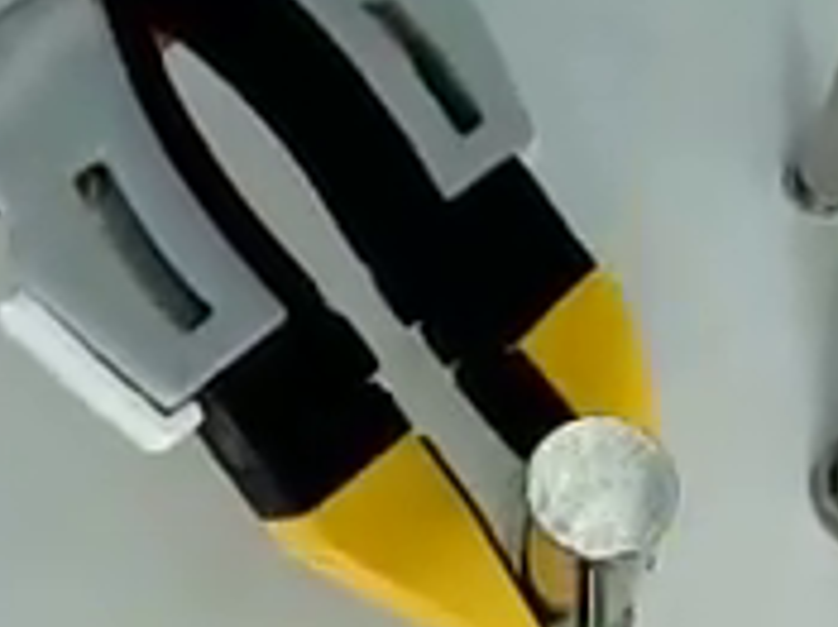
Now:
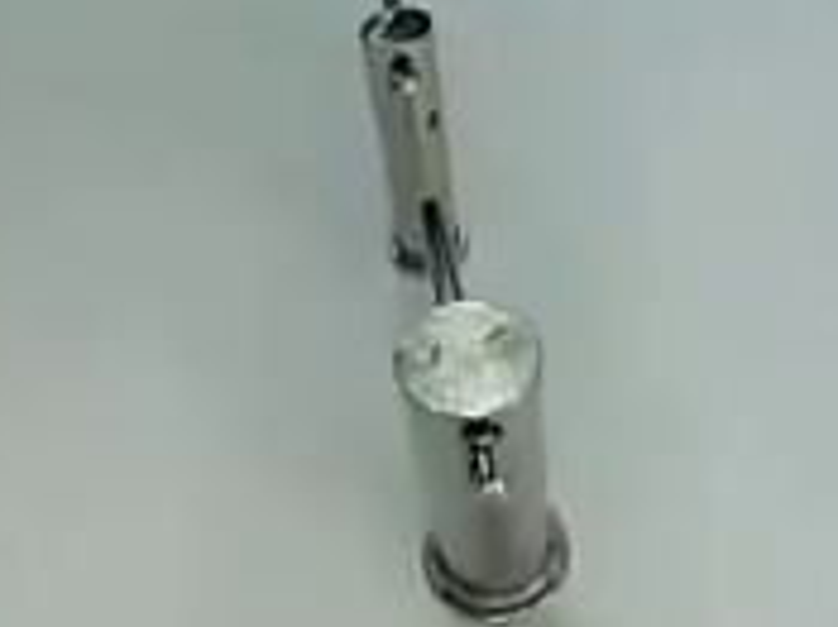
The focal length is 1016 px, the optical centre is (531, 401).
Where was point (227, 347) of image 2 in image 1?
[622, 232]
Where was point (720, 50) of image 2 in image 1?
out of view
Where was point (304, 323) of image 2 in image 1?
[699, 227]
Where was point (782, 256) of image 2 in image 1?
out of view
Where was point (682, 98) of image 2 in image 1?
out of view
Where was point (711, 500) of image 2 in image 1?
out of view
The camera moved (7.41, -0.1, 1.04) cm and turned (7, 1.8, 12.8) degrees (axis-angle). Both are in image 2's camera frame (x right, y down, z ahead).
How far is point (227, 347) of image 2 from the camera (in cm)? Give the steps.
Match in image 1: (622, 232)
Lens distortion: too large to triangulate
Estimated depth ≈ 21.6 cm
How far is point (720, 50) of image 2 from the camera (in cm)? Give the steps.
Match in image 1: out of view, so can't triangulate
Estimated depth ≈ 26.8 cm
